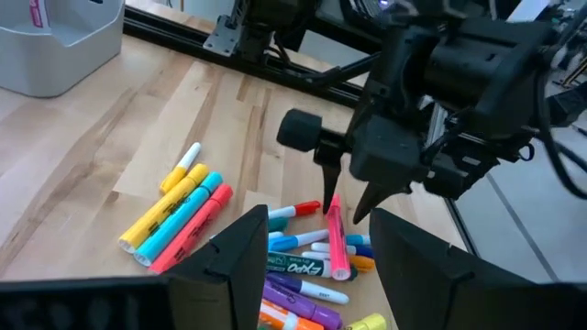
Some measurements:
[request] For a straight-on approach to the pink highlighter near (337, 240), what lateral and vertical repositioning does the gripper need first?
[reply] 3.3 cm right, 12.2 cm down
